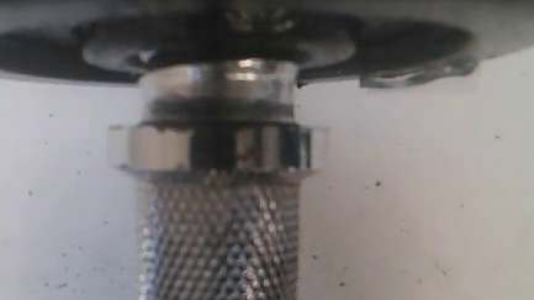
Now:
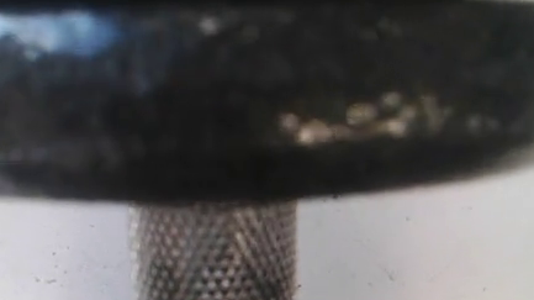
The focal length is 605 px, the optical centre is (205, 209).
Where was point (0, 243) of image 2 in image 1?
[4, 245]
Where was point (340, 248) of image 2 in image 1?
[386, 241]
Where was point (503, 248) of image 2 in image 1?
out of view
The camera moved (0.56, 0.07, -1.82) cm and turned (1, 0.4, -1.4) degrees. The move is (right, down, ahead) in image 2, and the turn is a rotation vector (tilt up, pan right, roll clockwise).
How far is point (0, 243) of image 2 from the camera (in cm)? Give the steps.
Same point in image 1: (4, 245)
Lens distortion: small
Without the rotation = (4, 245) rotated by (-1, -0.4, 1.4) degrees = (-2, 251)
Shift in y = 251 - 243 = 8 px, too small to triangulate
Depth by eye ≈ 16.8 cm
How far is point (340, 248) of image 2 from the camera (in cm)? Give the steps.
Same point in image 1: (386, 241)
Lens distortion: small
Without the rotation = (386, 241) rotated by (-1, -0.4, 1.4) degrees = (381, 256)
Shift in x = 381 - 340 = 41 px
Pixels from centre = 381 - 205 = 176 px
Depth = (focal length * move right - pixels from centre * move ahead) / shift = (605 * 0.56 - 176 * (-1.82)) / 41 = (338.8 - (-320.32)) / 41 = 659.12 / 41 = 16.1 cm
